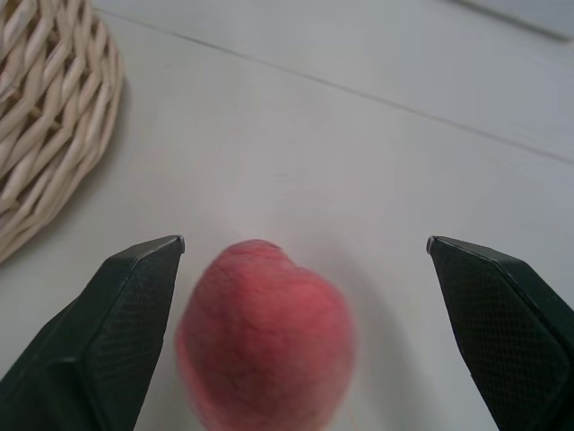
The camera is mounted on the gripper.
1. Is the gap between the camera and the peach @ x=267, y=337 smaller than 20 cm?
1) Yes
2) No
1)
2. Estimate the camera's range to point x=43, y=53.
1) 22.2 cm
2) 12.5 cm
2)
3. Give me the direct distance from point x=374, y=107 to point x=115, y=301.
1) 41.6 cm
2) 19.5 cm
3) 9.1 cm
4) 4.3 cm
2)
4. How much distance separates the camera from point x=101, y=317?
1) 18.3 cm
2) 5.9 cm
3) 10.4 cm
2)
